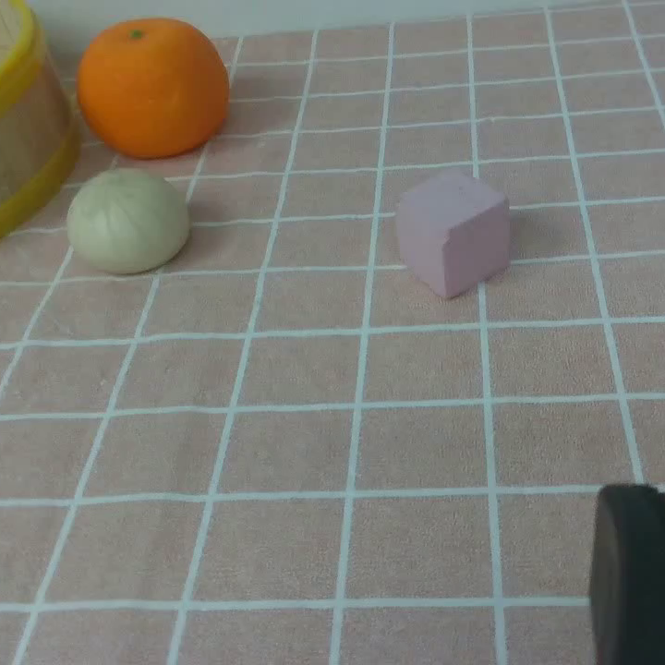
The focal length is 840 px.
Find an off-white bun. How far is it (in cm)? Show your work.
Pixel: (127, 221)
Edges: (66, 221), (190, 221)
Apparent size = 190 - 66 = 124 px
Real size ≈ 5.3 cm
Depth = focal length × real size / apparent size = 840 × 5.3 / 124 = 35.9 cm
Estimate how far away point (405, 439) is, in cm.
30.0
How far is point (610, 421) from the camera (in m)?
0.296
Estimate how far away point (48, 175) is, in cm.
43.6
